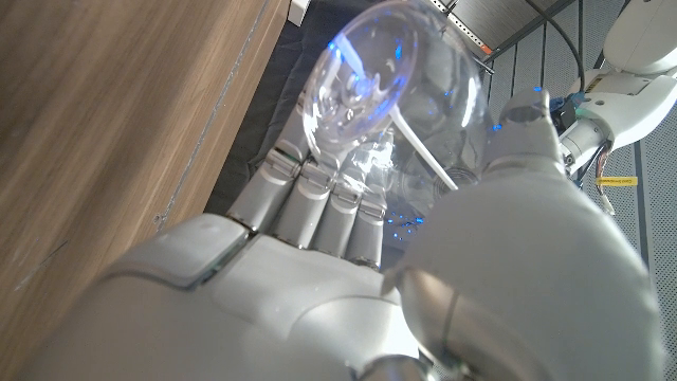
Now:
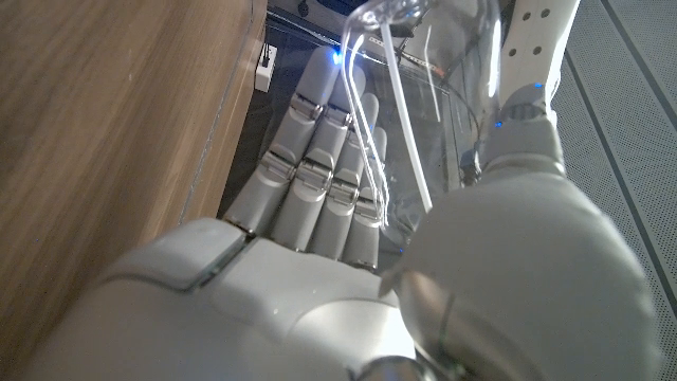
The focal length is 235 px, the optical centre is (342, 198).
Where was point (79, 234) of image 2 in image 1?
[112, 124]
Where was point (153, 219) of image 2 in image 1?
[177, 132]
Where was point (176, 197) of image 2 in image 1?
[199, 115]
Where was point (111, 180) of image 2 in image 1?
[144, 77]
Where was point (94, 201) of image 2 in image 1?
[127, 95]
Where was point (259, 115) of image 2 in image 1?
[288, 52]
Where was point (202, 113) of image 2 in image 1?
[235, 32]
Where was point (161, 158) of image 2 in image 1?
[191, 68]
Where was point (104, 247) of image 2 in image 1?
[132, 145]
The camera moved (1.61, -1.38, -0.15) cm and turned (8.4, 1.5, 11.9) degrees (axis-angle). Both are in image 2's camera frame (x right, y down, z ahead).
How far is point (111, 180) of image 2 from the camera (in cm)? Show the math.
Match in image 1: (144, 77)
Lens distortion: small, but non-square pixels can throw off triangulation
Depth ≈ 20.9 cm
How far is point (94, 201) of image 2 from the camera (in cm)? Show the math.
Match in image 1: (127, 95)
Lens distortion: small, but non-square pixels can throw off triangulation
Depth ≈ 19.4 cm
